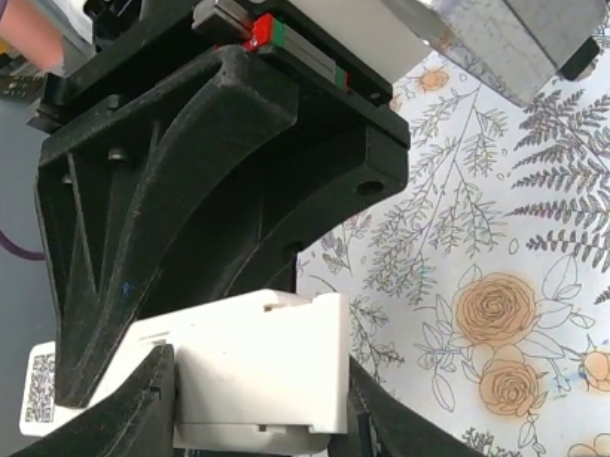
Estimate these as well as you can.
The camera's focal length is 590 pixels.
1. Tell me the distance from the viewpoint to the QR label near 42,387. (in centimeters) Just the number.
19.4
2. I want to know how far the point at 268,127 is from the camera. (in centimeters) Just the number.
13.9
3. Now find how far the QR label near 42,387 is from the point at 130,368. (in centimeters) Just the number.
6.0
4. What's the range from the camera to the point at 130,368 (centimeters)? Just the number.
15.6
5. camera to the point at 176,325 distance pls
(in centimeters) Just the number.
14.9
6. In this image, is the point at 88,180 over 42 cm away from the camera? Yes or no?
No.
